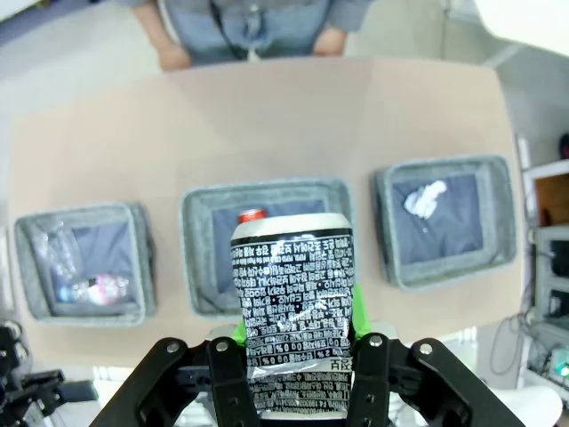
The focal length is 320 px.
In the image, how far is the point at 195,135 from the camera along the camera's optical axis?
1.957 ft

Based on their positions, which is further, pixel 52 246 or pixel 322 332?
pixel 52 246

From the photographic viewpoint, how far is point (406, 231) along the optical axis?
0.600 meters

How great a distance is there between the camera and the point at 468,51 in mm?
1506

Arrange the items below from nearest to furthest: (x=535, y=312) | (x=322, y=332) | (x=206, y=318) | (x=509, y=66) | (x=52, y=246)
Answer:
(x=322, y=332)
(x=206, y=318)
(x=52, y=246)
(x=535, y=312)
(x=509, y=66)

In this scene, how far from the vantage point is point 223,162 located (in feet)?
1.961

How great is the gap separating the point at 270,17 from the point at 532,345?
2.143 metres

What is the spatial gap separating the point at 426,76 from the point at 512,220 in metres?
0.351

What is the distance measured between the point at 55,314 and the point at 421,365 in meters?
0.736

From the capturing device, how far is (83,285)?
542 mm

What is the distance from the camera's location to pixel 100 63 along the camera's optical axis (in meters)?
1.394

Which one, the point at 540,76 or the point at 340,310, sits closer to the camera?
the point at 340,310

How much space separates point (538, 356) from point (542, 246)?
0.713 m

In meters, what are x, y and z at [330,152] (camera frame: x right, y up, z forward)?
(0.090, 0.127, 0.604)

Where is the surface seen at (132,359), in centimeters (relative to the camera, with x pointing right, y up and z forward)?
(-31.3, -29.0, 58.8)

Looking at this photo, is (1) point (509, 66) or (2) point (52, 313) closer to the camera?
(2) point (52, 313)

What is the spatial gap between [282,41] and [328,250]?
2.090 ft

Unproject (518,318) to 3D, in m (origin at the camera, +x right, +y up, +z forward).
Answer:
(1.373, -0.568, 1.484)

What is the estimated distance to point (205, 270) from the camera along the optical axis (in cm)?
58.2

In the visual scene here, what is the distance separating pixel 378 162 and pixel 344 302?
1.785 ft

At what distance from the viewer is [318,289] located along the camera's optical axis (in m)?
0.105

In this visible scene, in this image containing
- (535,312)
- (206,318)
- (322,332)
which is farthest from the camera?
(535,312)

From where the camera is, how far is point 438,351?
0.095 metres
